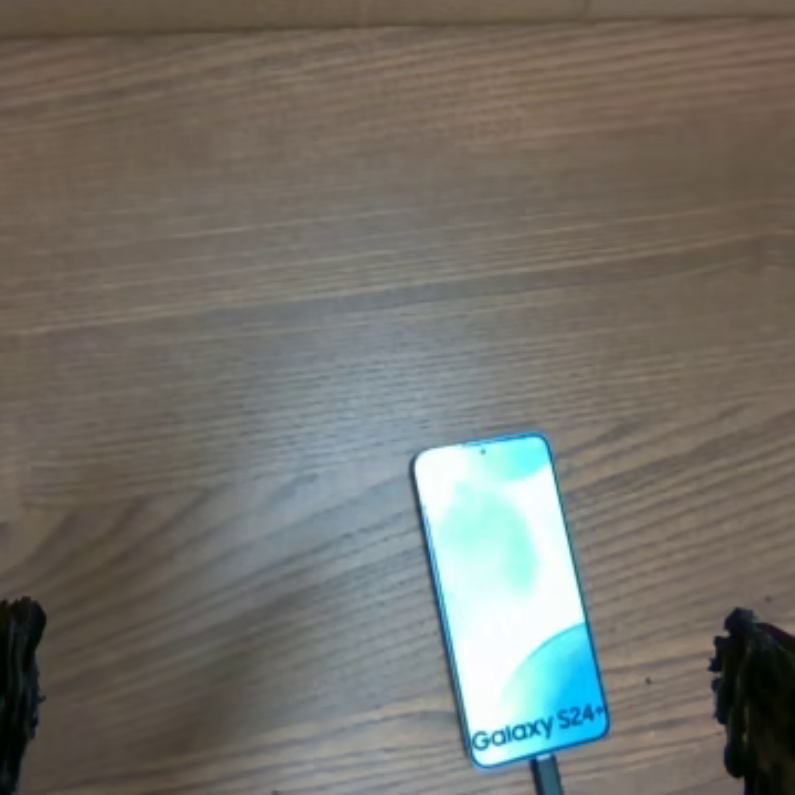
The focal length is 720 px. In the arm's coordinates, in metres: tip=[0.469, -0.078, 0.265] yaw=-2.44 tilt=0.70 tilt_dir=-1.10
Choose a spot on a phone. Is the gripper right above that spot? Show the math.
Phone: pixel (511, 597)
Going straight down, the gripper lands at: (278, 583)
Gap right in the picture ≈ 0.115 m
Gap up in the picture ≈ -0.006 m
Picture right, in the arm's axes = (cos(yaw), sin(yaw)) = (cos(-2.44), sin(-2.44)) = (-0.764, -0.645)
Picture up, in the arm's axes = (-sin(yaw), cos(yaw)) = (0.645, -0.764)
Move = gap right * picture right + gap up * picture up = 0.115 * (-0.764, -0.645) + (-0.006) * (0.645, -0.764) = (-0.092, -0.070) m
Target = tip + move = (0.469, -0.078) + (-0.092, -0.070) = (0.377, -0.148) m
Distance to move = sqrt((-0.092)^2 + (-0.070)^2) = 0.116 m
Lined up (within 0.02 m)? 0.116 >= 0.02, so no
